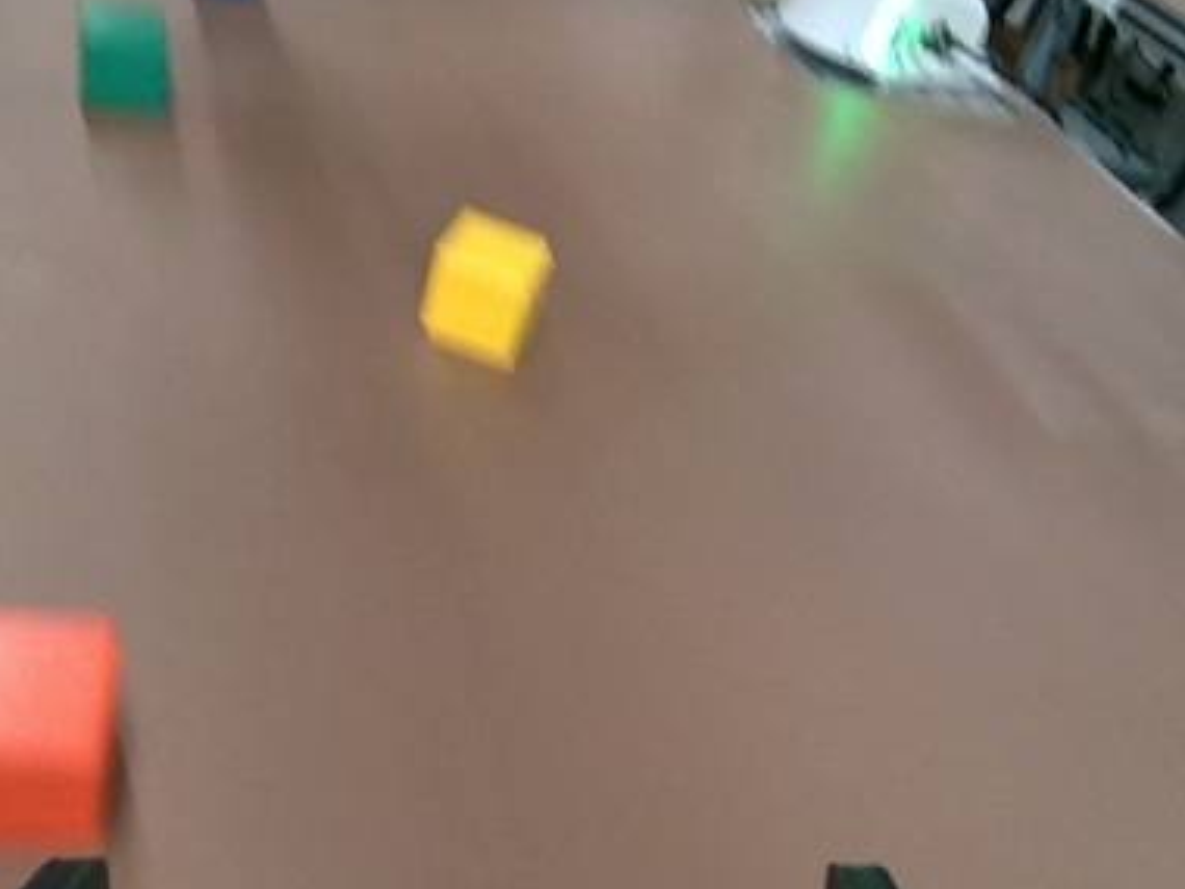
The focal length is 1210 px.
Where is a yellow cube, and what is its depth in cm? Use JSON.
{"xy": [494, 263], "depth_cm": 62.0}
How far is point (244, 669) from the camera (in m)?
0.448
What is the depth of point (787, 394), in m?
0.690
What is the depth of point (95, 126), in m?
0.731
